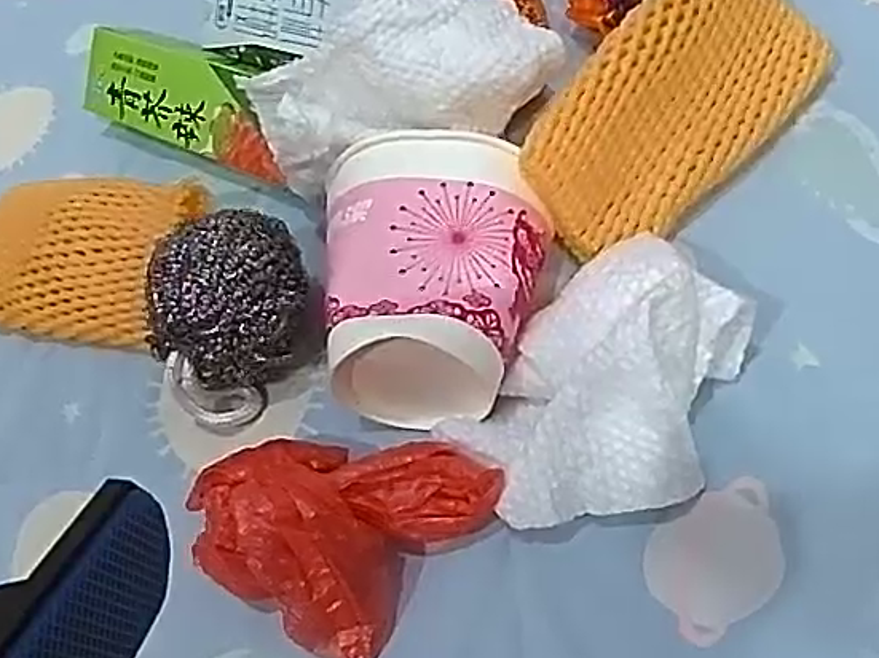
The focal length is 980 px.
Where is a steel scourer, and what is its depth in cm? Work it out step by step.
Position in the image: (230, 297)
Edges: (191, 222), (268, 392)
Size in the image = sqrt((268 - 191)**2 + (392 - 222)**2) = 187 px
Real size ~ 6.2 cm
Depth = focal length * real size / size in the image = 980 * 6.2 / 187 = 32.5 cm
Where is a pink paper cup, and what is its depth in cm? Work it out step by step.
Position in the image: (429, 273)
Edges: (324, 280), (547, 280)
Size in the image = 547 - 324 = 223 px
Real size ~ 7.0 cm
Depth = focal length * real size / size in the image = 980 * 7.0 / 223 = 30.8 cm
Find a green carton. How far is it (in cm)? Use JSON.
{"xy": [163, 102], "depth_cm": 39.7}
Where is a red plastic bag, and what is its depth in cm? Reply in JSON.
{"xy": [331, 524], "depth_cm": 25.6}
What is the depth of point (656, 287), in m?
0.278
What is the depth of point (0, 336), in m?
0.360
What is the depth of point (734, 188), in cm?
35.4
